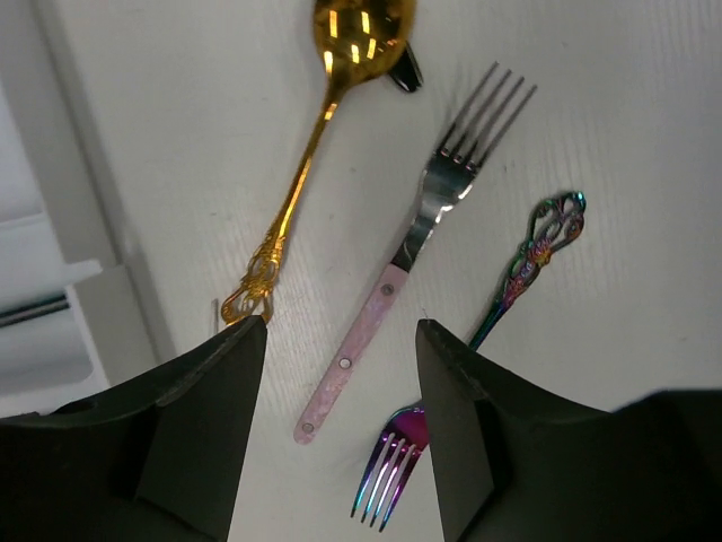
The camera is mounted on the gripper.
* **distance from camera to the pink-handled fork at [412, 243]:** 21.8 cm
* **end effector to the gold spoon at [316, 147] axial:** 9.9 cm
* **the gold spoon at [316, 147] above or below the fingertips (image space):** above
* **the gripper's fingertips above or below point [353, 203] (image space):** below
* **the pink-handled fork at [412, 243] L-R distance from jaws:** 3.3 cm right
